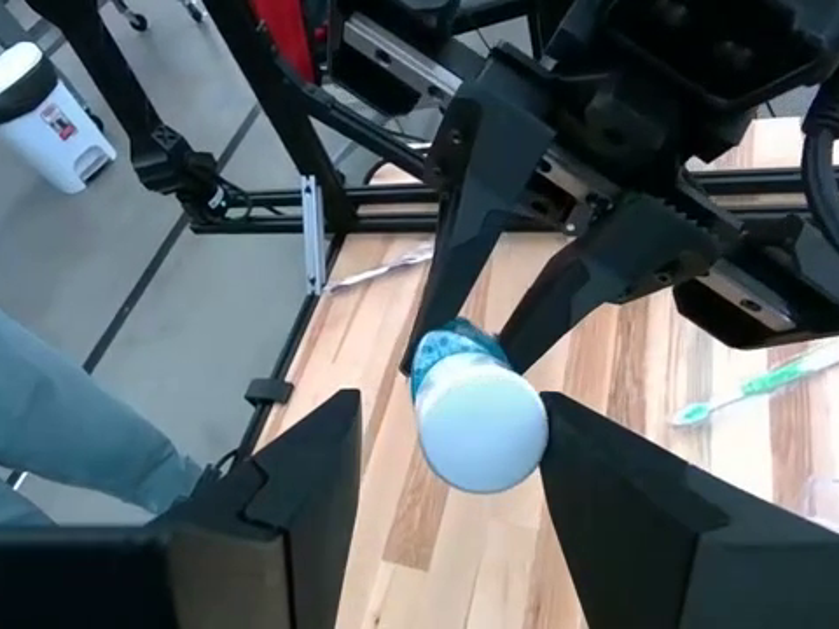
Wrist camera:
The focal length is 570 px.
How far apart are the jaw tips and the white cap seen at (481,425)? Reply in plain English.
The white cap seen at (481,425) is located 14 mm from the end effector's fingertips.

